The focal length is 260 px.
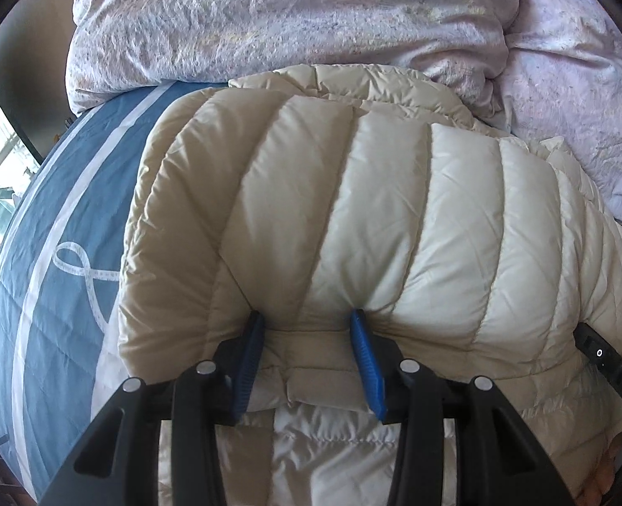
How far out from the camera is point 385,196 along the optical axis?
108mm

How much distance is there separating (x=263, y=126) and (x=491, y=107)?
27.1 centimetres

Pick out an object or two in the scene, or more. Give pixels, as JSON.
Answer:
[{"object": "blue bedspread", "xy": [48, 243]}, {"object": "rumpled lilac duvet", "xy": [308, 30]}]

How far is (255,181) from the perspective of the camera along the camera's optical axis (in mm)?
114

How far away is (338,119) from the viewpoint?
12.2 cm

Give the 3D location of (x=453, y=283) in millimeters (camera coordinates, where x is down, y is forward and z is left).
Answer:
(13, 98, -61)

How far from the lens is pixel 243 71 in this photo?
210 mm

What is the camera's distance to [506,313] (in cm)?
9.1

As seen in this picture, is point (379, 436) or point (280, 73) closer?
point (379, 436)

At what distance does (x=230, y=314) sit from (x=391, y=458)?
95 millimetres

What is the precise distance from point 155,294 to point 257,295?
0.149 ft

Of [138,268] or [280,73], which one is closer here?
[138,268]

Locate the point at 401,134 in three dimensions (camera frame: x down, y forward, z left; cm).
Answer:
(-6.1, 11.8, -4.7)

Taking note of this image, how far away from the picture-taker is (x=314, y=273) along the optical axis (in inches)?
4.30

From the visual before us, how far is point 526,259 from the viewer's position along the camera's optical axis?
87 mm

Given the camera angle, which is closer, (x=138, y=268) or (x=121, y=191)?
(x=138, y=268)

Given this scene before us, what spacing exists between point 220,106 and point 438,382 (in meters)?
0.162

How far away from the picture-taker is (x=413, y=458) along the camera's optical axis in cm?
4.2
